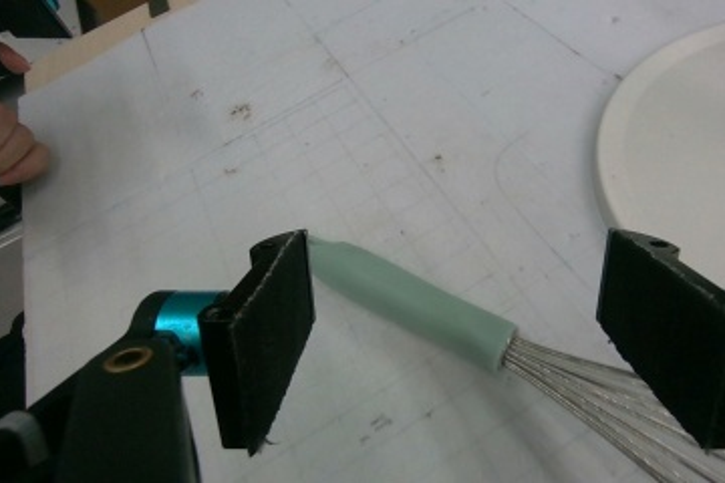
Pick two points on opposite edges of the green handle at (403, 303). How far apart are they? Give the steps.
True span ~ 2.3 cm
Edge pixels: (395, 321), (416, 278)
Span in the image = sqrt((416 - 395)**2 + (321 - 278)**2) = 48 px
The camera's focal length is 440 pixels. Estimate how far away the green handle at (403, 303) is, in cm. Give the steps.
Distance from the camera = focal length * true span / span in the image = 440 * 2.3 / 48 = 21.1 cm
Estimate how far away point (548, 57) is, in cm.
28.0
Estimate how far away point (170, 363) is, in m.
0.063
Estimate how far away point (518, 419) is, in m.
0.180
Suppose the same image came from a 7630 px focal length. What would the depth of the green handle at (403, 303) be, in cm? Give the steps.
Distance from the camera = focal length * true span / span in the image = 7630 * 2.3 / 48 = 365.6 cm
